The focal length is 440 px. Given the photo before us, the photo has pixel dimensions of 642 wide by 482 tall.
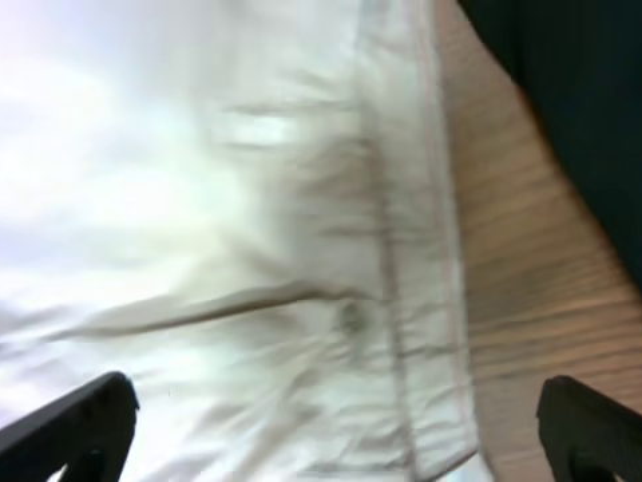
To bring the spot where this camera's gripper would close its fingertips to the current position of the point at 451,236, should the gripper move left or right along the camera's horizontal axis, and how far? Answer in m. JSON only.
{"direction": "right", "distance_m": 0.059}

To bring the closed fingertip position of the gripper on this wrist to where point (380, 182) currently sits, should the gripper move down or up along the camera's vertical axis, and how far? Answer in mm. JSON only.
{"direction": "up", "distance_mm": 62}

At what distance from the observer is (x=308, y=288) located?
8.74 inches

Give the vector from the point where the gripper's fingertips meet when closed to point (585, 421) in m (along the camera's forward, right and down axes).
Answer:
(-0.019, 0.045, -0.002)

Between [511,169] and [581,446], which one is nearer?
[581,446]

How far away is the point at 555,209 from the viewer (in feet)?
0.637

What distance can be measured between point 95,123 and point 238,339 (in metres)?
0.130

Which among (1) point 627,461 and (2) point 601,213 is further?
(2) point 601,213

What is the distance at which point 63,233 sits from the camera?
23.2 cm

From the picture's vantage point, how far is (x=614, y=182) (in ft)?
0.578

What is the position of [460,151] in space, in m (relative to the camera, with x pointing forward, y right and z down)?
(0.193, 0.063, -0.040)

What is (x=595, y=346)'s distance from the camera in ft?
0.687

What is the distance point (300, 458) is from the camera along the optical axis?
9.93 inches

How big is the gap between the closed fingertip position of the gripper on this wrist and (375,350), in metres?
0.136

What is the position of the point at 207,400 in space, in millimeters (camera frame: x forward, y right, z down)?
(250, -64, 91)

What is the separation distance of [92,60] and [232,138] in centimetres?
7.4

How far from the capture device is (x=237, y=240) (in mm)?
220

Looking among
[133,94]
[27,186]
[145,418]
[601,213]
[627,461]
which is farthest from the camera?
[145,418]

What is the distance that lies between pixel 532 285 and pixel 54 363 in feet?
0.878

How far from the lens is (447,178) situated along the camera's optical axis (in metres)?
0.197

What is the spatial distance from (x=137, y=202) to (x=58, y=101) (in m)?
0.060

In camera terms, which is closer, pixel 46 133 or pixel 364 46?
pixel 364 46

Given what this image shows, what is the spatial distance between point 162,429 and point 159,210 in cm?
13.3

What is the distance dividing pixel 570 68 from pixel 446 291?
11.0 centimetres

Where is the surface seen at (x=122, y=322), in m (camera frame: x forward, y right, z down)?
(0.243, -0.109, 0.045)

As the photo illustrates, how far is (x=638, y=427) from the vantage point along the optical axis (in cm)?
6.6

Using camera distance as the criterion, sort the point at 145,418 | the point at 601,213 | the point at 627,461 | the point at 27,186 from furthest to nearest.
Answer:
the point at 145,418 > the point at 27,186 > the point at 601,213 > the point at 627,461
